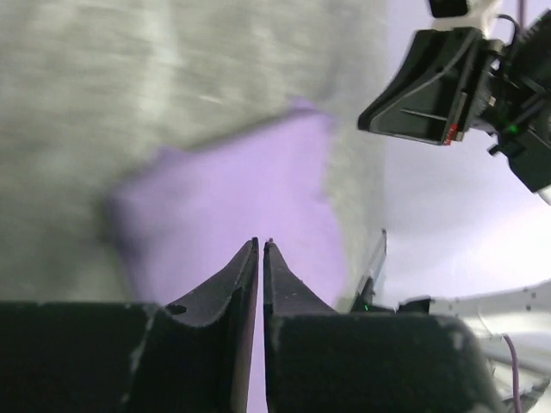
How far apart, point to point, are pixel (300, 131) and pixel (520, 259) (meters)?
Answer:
Approx. 0.722 m.
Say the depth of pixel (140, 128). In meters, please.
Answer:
Approx. 0.172 m.
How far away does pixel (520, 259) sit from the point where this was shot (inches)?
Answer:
Approx. 29.9 in.
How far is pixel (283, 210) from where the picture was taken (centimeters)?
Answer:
Approx. 30.9 cm.
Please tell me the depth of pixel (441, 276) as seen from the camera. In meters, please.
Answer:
Approx. 0.868 m.
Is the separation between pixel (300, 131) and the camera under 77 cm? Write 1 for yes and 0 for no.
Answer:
1
